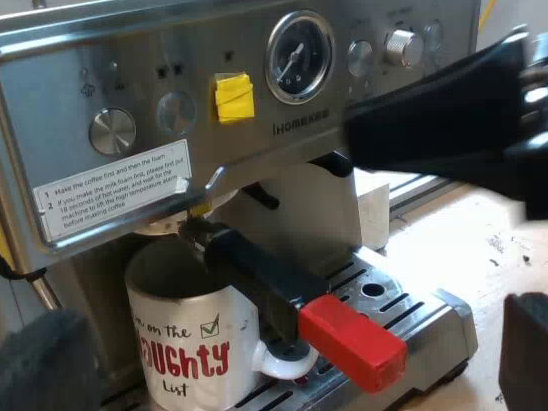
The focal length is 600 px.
the point at <378, 188> depth value - 24.2 in.
d(the point at <391, 243>, the point at <378, 188>) - 3.3 in.
depth at the point at <45, 301> - 14.9 in.
farther one between the point at <391, 243> and the point at <321, 403> - The point at <391, 243>.
